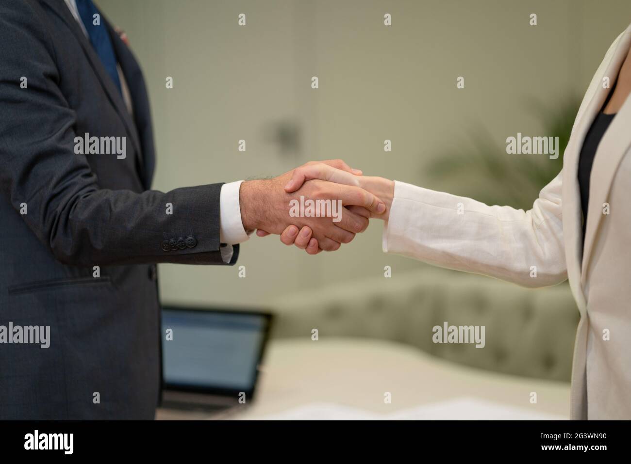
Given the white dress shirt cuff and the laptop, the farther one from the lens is the laptop.
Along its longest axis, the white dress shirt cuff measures 0.3 feet.
